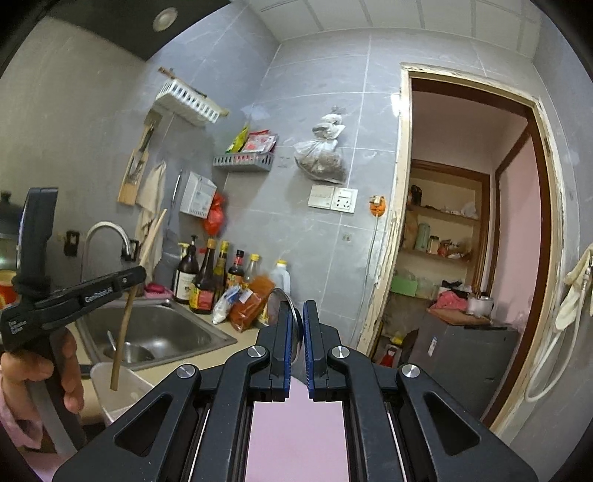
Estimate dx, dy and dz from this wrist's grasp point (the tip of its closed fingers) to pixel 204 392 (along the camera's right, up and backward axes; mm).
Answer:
(-32, -12, 68)

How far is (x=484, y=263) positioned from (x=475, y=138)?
1095mm

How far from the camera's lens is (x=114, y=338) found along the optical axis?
1.592 ft

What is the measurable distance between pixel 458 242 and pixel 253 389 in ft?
7.09

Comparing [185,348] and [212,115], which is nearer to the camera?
[185,348]

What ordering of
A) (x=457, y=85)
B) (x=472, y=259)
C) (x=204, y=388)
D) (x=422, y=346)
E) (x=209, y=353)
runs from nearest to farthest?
(x=204, y=388)
(x=209, y=353)
(x=457, y=85)
(x=422, y=346)
(x=472, y=259)

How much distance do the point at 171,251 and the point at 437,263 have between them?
6.442ft

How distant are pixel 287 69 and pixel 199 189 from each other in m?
0.83

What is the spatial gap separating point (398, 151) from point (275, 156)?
503 mm

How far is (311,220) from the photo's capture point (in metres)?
0.81

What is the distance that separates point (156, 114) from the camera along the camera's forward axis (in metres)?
0.61

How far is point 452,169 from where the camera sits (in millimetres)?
1600

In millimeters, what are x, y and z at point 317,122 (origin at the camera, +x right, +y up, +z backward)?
(95, 520, -848)

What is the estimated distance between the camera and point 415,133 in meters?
1.75

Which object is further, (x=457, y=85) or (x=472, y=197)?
(x=472, y=197)

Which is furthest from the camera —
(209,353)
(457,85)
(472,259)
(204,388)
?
(472,259)

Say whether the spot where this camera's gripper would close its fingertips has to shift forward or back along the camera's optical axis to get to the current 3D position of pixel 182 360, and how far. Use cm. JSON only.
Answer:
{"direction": "forward", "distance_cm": 29.1}

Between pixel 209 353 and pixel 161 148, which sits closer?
pixel 209 353

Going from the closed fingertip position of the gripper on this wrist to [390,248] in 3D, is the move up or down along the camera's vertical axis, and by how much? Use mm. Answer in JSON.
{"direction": "up", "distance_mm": 34}

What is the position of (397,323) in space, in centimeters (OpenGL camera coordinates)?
(90.8, -67.4, -179.1)

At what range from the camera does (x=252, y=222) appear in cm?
92.2

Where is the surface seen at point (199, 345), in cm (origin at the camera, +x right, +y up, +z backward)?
(-29.6, -30.6, -61.9)

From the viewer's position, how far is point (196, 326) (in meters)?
0.64

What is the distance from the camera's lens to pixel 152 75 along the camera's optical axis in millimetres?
528

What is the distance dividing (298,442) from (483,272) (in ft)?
6.27

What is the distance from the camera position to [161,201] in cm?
69.5

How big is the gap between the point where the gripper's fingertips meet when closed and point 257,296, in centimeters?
62.4
